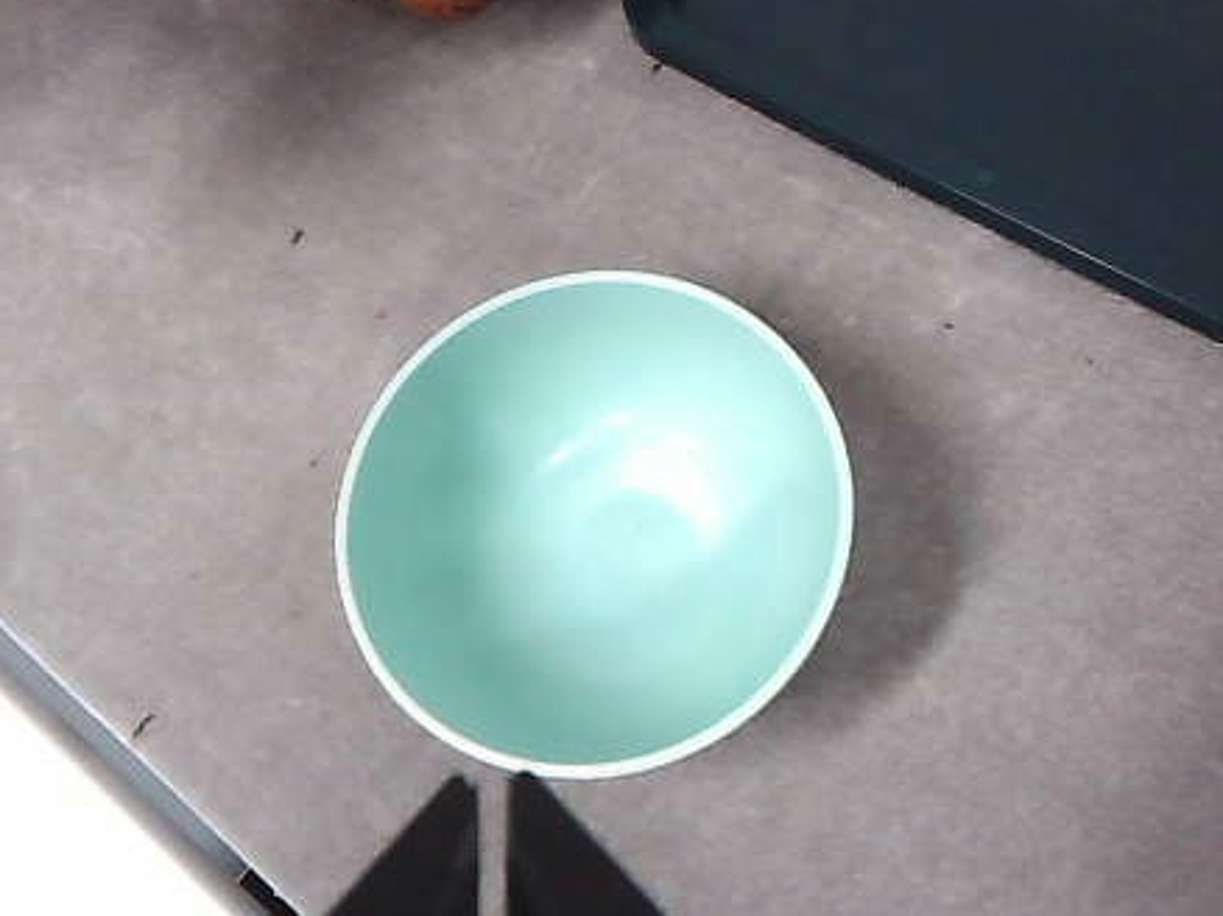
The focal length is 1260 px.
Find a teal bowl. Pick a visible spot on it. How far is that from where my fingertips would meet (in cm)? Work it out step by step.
Where the fingertips would meet: at (495, 815), depth ≈ 12.3 cm
Teal bowl: at (596, 518), depth ≈ 32.8 cm
Forward = object depth − fingertip depth = 32.8 − 12.3 = 20.5 cm
Right of the fingertips ≈ 2.8 cm
Down from the fingertips ≈ -2.8 cm
Straight-line distance = √(forward² + right² + down²) = √(20.5² + 2.8² + (-2.8)²) = 20.9 cm
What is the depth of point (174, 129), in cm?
42.7
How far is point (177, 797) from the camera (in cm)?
36.3
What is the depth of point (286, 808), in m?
0.347
